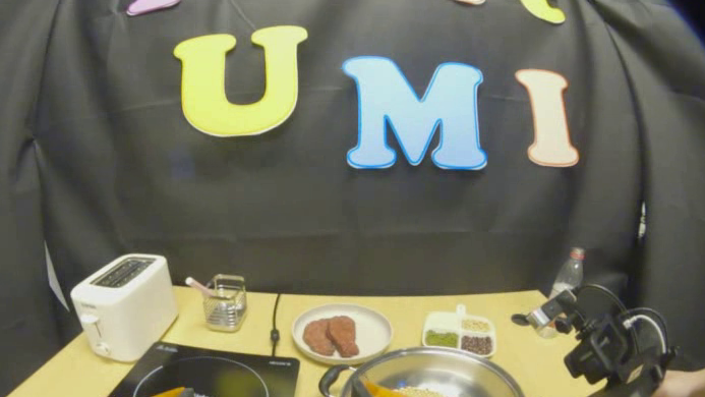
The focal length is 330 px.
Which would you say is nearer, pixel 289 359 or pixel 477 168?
pixel 289 359

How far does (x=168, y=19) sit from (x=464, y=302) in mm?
1199

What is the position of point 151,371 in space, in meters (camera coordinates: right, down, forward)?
(-0.317, 0.323, 0.386)

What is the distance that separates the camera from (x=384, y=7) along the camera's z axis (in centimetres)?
70.4

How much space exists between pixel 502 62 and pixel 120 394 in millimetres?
1159

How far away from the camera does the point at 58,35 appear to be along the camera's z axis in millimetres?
602

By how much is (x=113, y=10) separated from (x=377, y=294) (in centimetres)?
125.0

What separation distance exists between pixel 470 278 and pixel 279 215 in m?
0.57

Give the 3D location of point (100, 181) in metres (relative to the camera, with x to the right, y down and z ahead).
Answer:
(-0.710, -0.076, 0.726)

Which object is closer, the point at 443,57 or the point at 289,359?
the point at 289,359

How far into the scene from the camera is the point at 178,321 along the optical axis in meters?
0.62

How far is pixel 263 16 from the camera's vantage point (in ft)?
2.25

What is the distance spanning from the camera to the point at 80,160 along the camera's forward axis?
70.3 cm

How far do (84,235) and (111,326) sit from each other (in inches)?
20.27

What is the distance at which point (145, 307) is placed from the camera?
19.34 inches

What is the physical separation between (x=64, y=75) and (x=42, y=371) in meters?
0.95

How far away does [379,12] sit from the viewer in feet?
2.32

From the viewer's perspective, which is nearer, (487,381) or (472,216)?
(487,381)

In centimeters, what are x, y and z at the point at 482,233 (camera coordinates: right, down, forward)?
(36.3, 9.8, 84.3)

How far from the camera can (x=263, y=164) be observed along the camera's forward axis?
763 mm

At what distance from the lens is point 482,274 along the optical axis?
2.858ft
